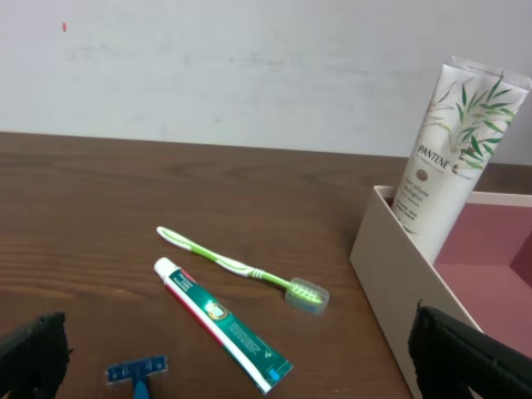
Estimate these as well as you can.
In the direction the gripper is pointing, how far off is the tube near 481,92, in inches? About 7.1 in, forward only.
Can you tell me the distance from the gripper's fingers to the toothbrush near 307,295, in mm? Close to 238 mm.
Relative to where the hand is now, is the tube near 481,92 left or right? For the tube near 481,92, it's right.
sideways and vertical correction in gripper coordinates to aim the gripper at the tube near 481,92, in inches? The alignment correction needed for the tube near 481,92 in the gripper frame is 6.7 in to the right and 1.2 in up.
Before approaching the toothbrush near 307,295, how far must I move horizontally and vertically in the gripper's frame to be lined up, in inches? It's 2.7 in to the right and 5.6 in down in the gripper's frame.
